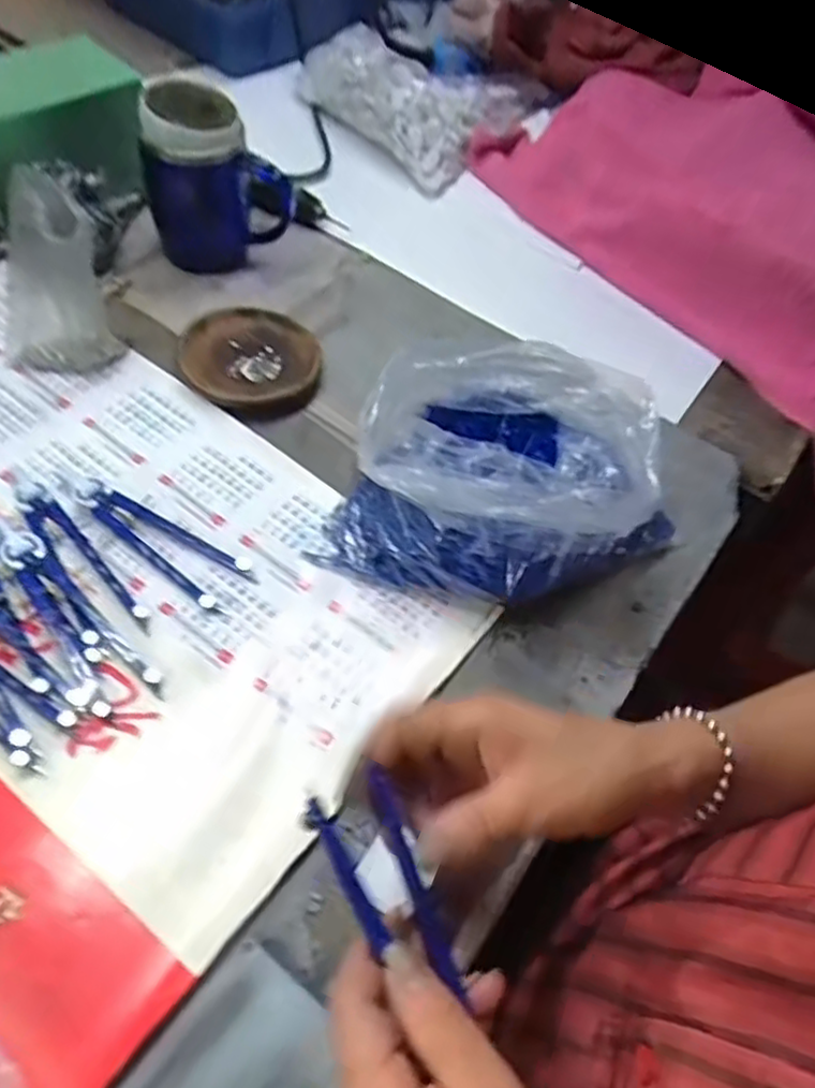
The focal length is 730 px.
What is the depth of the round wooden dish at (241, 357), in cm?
59.0
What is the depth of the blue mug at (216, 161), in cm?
62.3
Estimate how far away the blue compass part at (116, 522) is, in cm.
49.4
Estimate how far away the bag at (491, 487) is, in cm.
49.6
